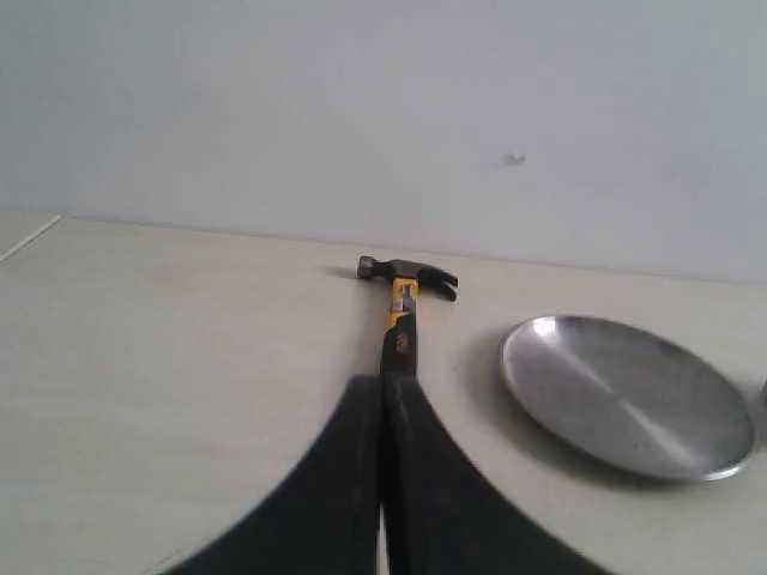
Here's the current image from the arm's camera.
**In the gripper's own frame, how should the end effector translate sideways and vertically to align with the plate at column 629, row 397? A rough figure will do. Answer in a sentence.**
It's 20 cm right and 20 cm down.

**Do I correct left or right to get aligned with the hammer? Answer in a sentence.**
I'm going with right.

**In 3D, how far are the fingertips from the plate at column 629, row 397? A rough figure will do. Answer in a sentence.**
It's 43 cm.

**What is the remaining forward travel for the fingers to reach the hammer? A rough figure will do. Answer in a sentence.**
I'd say 41 cm.

